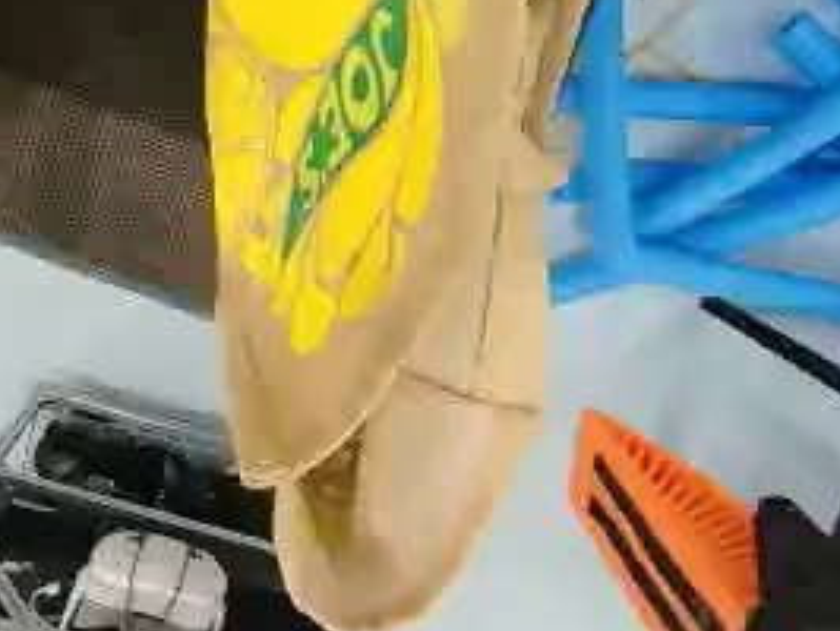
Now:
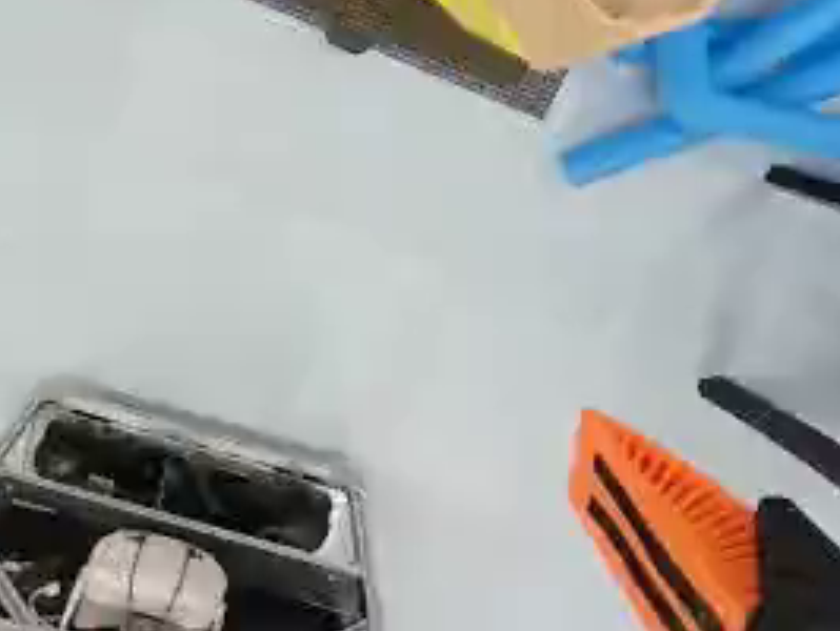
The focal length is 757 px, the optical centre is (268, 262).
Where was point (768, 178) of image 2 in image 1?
[704, 307]
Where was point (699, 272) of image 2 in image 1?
[642, 389]
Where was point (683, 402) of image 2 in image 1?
hidden
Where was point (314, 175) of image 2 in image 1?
hidden
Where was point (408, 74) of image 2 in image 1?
hidden
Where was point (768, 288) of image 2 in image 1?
[709, 403]
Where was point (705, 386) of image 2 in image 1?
hidden
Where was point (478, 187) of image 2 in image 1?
hidden
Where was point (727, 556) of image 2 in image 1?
on the gripper
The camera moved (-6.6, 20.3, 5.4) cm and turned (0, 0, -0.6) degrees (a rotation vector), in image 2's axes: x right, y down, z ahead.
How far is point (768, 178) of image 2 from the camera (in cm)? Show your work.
Match in image 1: (704, 307)
Lens distortion: small
With the camera's turn undone = (704, 307) rotated by (0, 0, 0.6) degrees = (704, 312)
Shift in y = 312 - 178 = 134 px
Pixels from centre = 312 - 262 = 50 px
Depth = (focal length * move down - pixels from centre * move ahead) / shift = (757 * 20.3 - 50 * 5.4) / 134 = (15367.1 - 270) / 134 = 15097.1 / 134 = 112.7 cm
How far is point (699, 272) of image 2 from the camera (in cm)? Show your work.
Match in image 1: (642, 389)
Lens distortion: small
With the camera's turn undone = (642, 389) rotated by (0, 0, 0.6) degrees = (641, 393)
Shift in y = 393 - 272 = 121 px
Pixels from centre = 393 - 262 = 131 px
Depth = (focal length * move down - pixels from centre * move ahead) / shift = (757 * 20.3 - 131 * 5.4) / 121 = (15367.1 - 707.4) / 121 = 14659.7 / 121 = 121.2 cm
